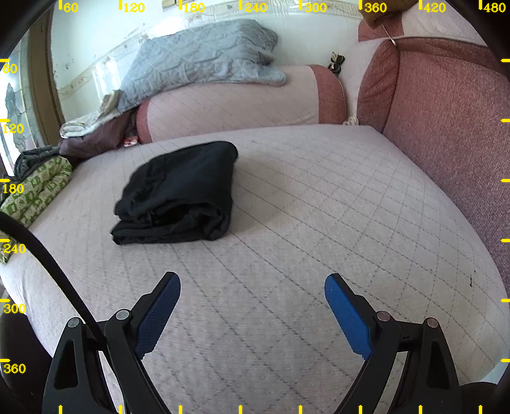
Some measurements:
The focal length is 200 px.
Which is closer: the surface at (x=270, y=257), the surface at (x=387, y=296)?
The surface at (x=387, y=296)
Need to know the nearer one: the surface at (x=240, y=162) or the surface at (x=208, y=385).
The surface at (x=208, y=385)
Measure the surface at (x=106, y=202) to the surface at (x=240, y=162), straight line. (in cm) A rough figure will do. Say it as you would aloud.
Thirty-one centimetres
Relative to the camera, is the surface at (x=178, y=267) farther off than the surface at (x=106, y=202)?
No
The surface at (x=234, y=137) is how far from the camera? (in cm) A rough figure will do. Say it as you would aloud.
Fifty centimetres
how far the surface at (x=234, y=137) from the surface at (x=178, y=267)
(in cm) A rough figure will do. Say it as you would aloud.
Forty-one centimetres
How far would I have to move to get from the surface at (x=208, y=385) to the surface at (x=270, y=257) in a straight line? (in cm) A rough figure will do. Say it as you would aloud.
Fourteen centimetres
